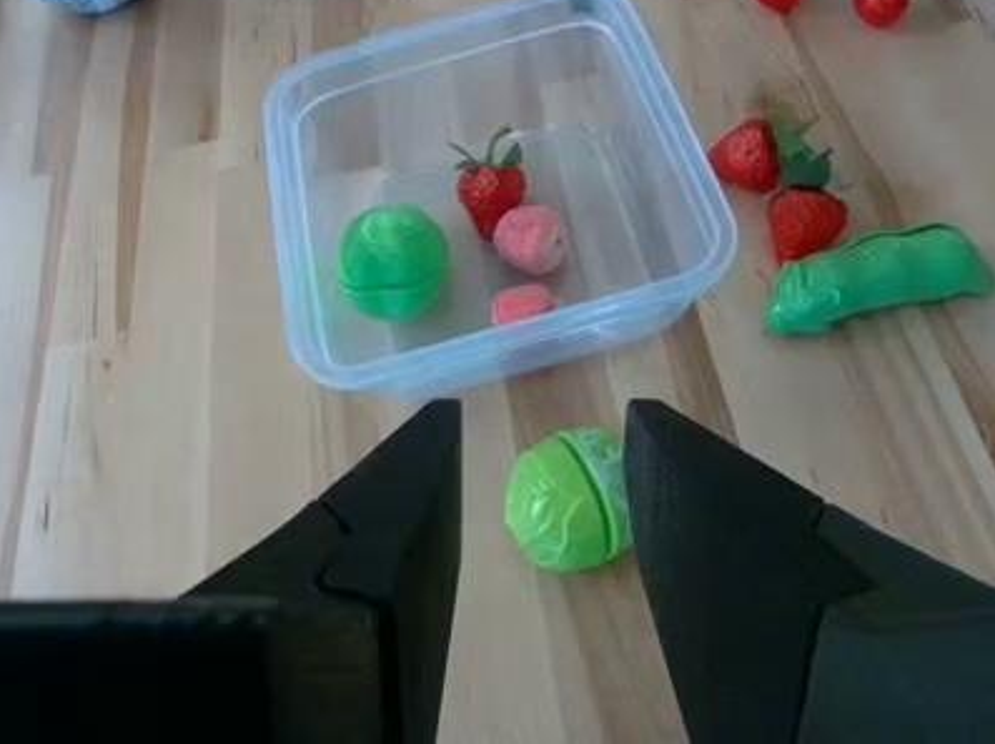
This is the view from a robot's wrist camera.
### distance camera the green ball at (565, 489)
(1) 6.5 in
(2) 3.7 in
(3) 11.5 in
(3) 11.5 in

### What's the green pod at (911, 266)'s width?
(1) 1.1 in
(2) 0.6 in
(1) 1.1 in

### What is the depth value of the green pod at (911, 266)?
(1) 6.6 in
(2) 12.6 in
(2) 12.6 in

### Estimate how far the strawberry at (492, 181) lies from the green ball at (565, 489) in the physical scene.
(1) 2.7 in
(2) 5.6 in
(2) 5.6 in

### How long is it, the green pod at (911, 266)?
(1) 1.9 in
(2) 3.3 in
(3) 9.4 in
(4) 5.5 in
(2) 3.3 in

